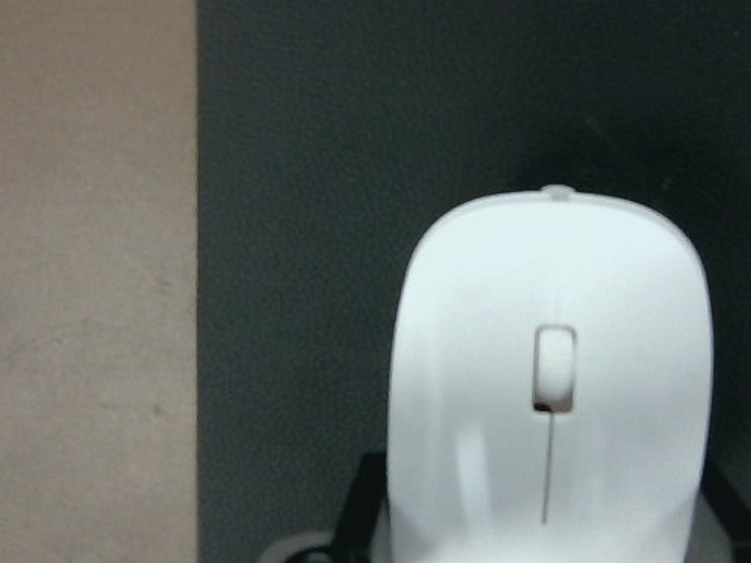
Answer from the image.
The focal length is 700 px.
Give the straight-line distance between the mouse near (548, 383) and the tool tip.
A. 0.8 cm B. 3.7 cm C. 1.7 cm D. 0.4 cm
B.
